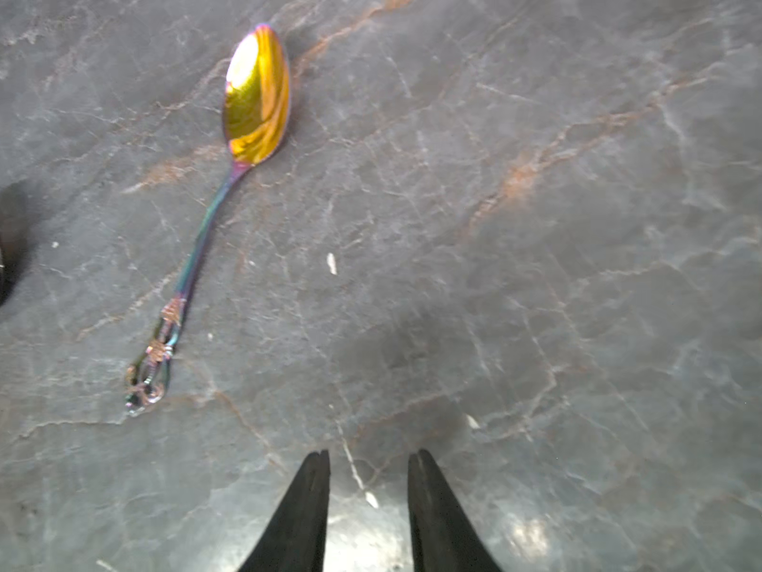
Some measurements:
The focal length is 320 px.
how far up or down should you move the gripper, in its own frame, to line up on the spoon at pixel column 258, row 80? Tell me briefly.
Approximately 3.9 inches up.
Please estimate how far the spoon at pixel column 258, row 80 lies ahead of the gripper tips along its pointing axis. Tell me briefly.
3.8 inches more.
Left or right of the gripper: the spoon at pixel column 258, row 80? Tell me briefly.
Should be left.
